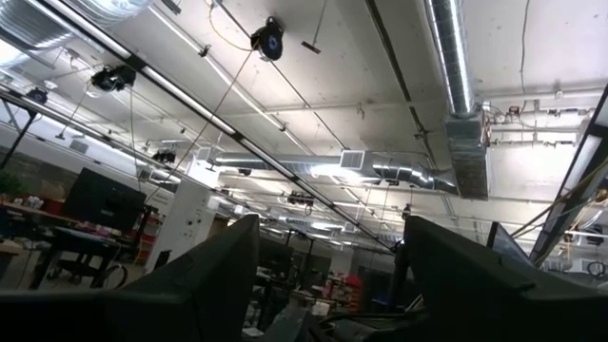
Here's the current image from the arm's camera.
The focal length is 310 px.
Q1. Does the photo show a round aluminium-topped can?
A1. no

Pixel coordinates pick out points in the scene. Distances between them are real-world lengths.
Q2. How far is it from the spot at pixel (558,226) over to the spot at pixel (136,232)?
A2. 14.4 feet

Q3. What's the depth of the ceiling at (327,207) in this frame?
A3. 16.6 feet

